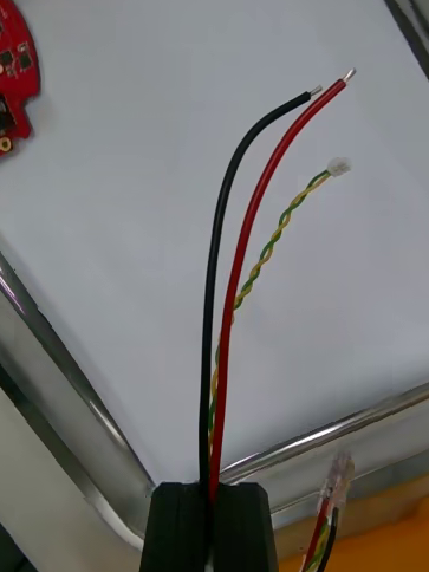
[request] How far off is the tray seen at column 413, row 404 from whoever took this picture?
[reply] Around 21.3 centimeters.
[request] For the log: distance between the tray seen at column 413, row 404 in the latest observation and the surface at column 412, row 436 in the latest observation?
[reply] Best guess: 1.6 centimeters.
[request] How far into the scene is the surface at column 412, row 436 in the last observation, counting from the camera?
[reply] Around 20.3 centimeters.
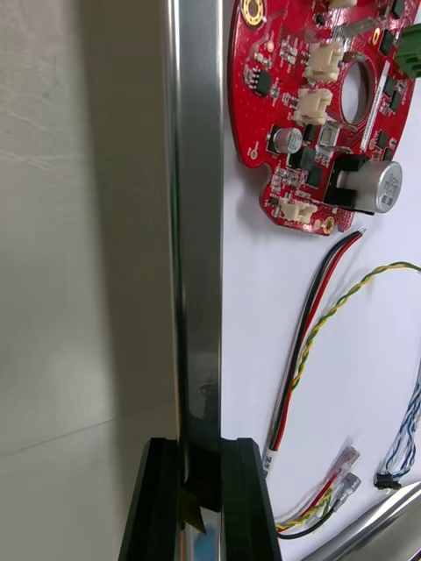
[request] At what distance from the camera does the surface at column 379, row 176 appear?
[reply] It's 12.1 centimeters away.
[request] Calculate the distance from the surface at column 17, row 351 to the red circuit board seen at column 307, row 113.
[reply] Estimated: 12.1 centimeters.
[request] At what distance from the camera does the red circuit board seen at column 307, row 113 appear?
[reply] About 11.4 centimeters.
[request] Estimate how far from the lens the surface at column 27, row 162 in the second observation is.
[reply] That's 9.3 centimeters.
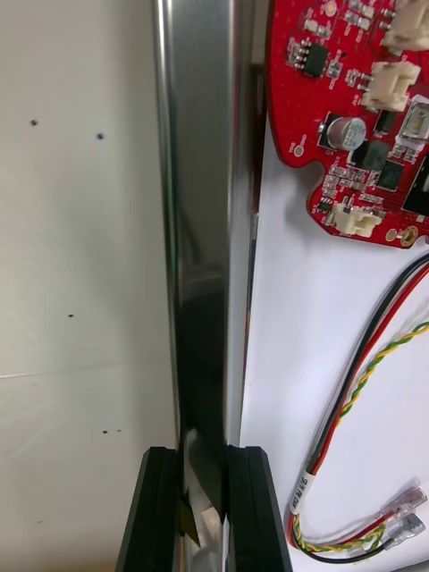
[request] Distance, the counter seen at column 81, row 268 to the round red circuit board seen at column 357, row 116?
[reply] It's about 10.2 centimeters.
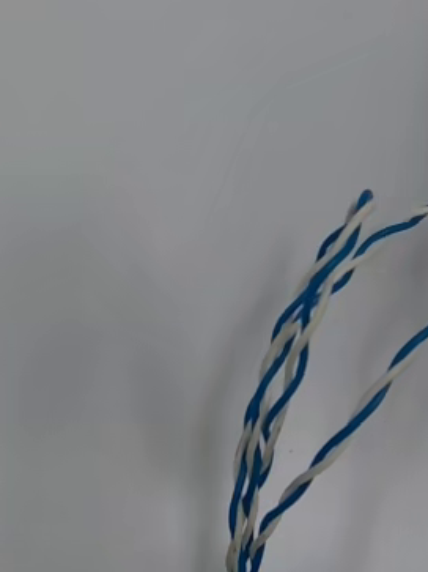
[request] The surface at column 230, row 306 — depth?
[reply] 11.5 centimeters.
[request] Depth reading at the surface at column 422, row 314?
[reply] The surface at column 422, row 314 sits about 11.3 centimeters away.
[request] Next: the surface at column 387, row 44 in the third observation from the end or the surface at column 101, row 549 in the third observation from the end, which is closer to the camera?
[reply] The closer one is the surface at column 387, row 44 in the third observation from the end.
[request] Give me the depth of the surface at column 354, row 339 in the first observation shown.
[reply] Roughly 21.5 centimeters from the viewpoint.
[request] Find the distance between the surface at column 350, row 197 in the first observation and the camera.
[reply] 19.6 centimeters from the camera.
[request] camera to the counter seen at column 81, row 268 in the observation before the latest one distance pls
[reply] That's 12.3 centimeters.
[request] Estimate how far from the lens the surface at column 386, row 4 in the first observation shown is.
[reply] Somewhere near 17.0 centimeters.
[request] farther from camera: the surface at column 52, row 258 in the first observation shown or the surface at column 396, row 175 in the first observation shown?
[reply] Looks like the surface at column 52, row 258 in the first observation shown.
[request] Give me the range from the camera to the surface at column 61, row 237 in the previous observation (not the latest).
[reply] Depth: 11.7 centimeters.
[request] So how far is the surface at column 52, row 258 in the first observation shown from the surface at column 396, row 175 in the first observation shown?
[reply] Close to 16.7 centimeters.
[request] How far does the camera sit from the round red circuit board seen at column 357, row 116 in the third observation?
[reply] About 10.6 centimeters.
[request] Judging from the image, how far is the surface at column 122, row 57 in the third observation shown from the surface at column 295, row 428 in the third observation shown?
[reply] They're about 16.1 centimeters apart.
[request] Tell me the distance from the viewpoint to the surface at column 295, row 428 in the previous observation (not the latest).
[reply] Close to 16.5 centimeters.
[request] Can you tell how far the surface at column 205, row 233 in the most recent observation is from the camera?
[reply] Estimated at 11.2 centimeters.
